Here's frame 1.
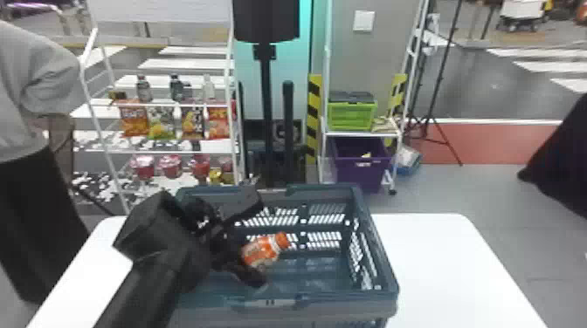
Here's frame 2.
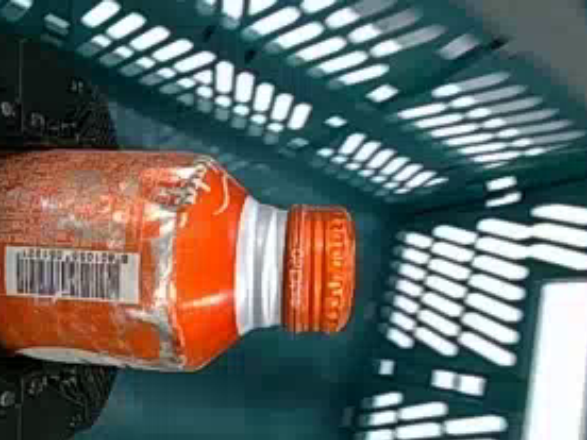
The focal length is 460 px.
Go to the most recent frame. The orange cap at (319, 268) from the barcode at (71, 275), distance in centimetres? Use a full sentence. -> A straight line from the orange cap at (319, 268) to the barcode at (71, 275) would be 6.8 centimeters long.
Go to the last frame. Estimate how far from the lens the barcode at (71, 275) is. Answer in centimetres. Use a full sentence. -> Looking through the camera, the barcode at (71, 275) is about 12.3 centimeters away.
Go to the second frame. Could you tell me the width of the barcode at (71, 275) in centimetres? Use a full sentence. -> To fit around the barcode at (71, 275), the fingers should spread 1.3 centimeters.
